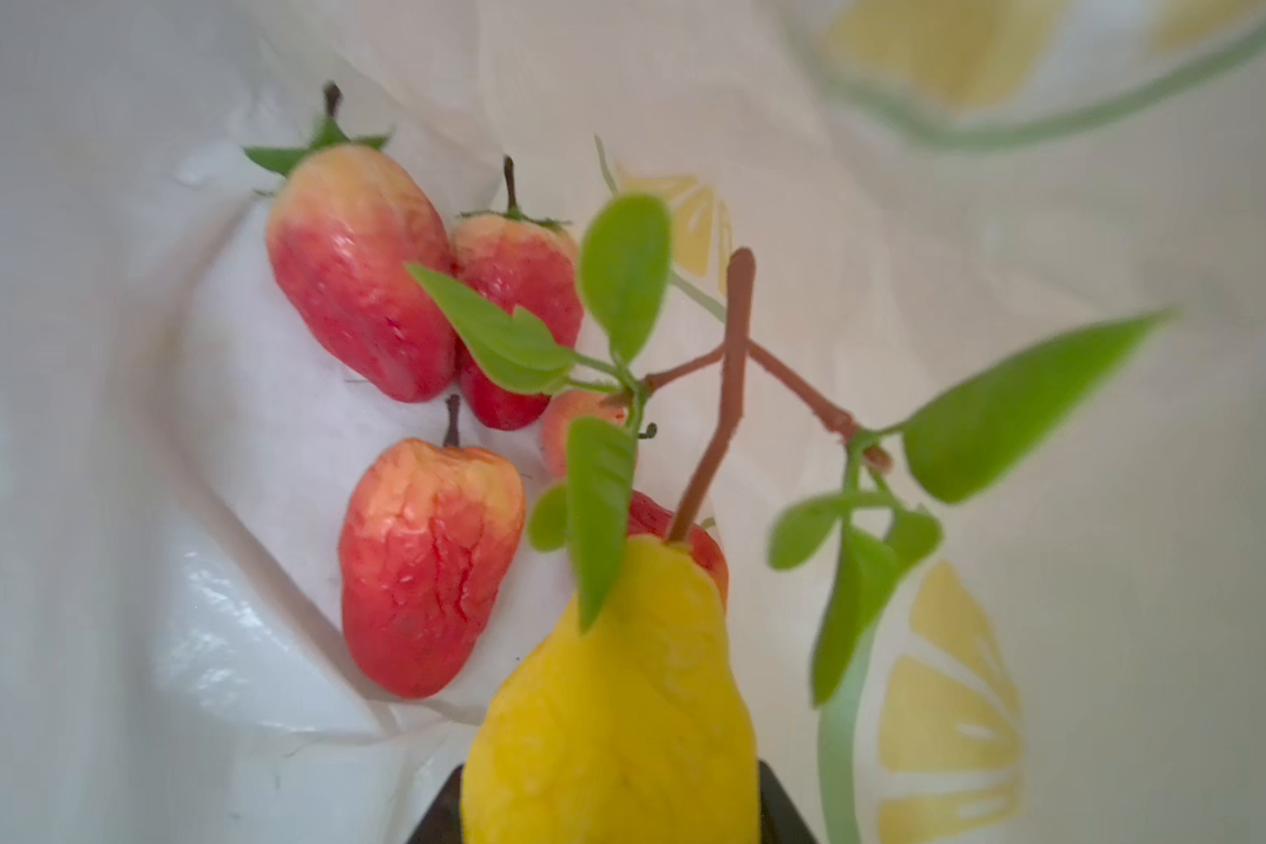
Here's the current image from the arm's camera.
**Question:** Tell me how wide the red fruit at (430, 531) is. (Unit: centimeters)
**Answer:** 5 centimeters

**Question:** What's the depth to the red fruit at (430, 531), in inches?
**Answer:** 6 inches

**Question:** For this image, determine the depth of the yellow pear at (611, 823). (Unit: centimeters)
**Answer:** 7 centimeters

